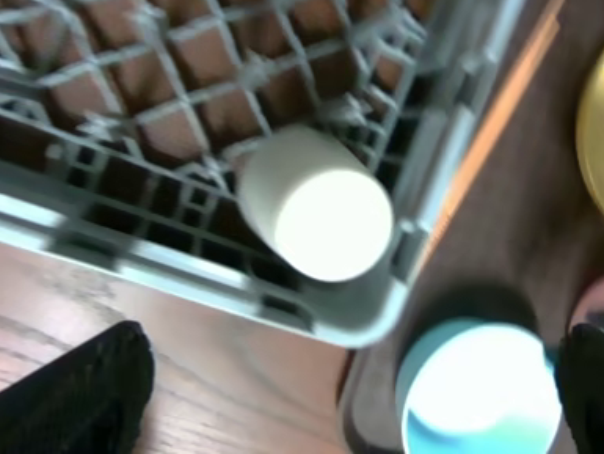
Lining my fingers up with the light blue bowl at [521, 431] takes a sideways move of 0.13 meters to the right.
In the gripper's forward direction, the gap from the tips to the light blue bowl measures 0.18 meters.
